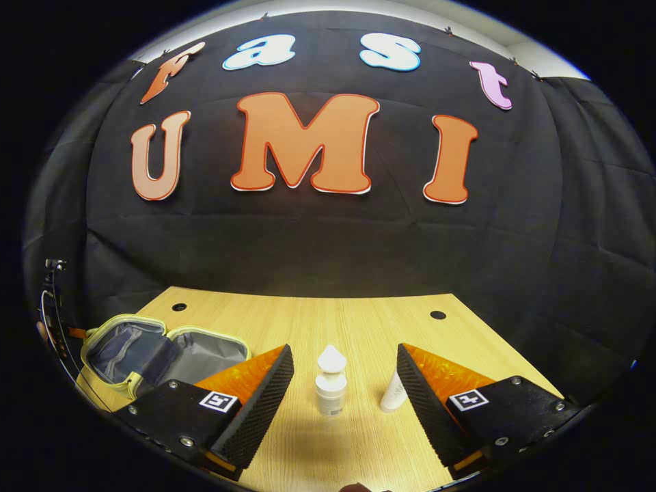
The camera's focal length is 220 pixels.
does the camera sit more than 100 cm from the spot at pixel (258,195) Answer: nope
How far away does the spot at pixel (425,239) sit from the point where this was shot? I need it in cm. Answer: I'd estimate 58.5 cm.
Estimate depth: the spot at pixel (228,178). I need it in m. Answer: 0.495 m from the camera.
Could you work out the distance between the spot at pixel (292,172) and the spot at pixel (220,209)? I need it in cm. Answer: Roughly 22.2 cm.
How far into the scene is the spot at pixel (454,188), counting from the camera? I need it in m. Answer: It's roughly 0.522 m from the lens.
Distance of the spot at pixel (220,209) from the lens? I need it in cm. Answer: The spot at pixel (220,209) sits about 52.9 cm away.
